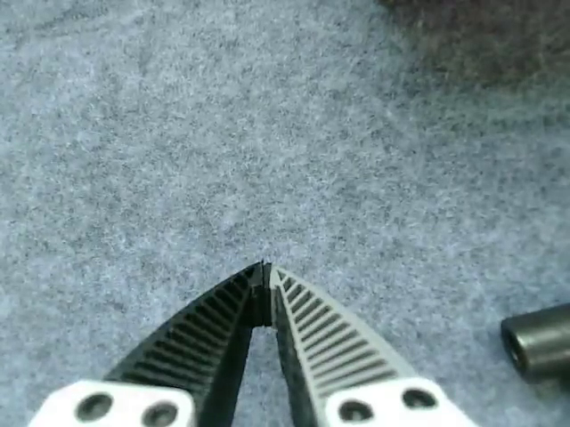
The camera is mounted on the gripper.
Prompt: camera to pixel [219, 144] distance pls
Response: 13.6 centimeters

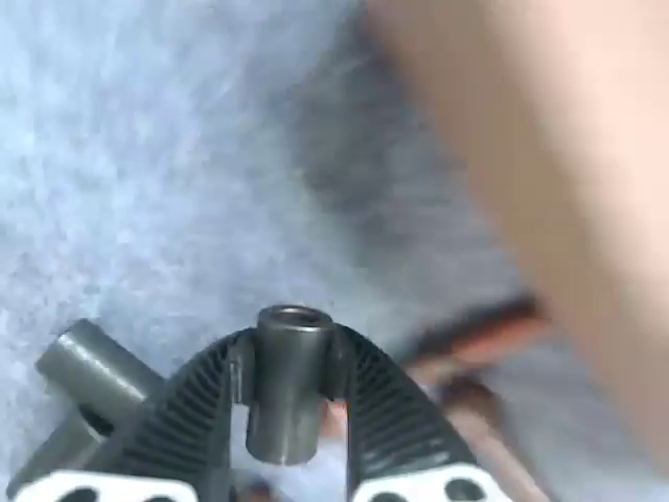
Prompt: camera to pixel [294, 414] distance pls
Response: 11.1 centimeters

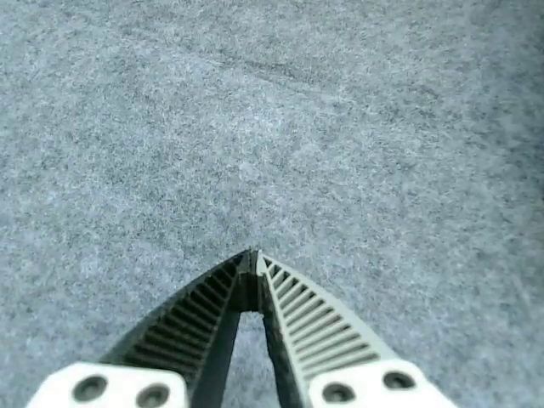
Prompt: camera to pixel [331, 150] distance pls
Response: 15.4 centimeters

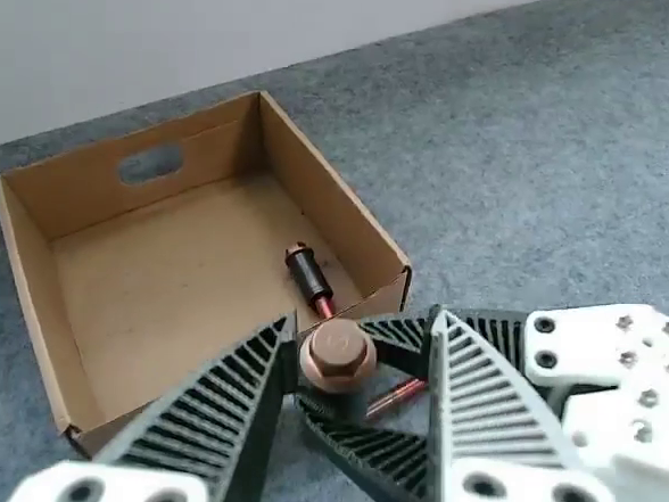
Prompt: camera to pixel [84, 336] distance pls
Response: 30.0 centimeters

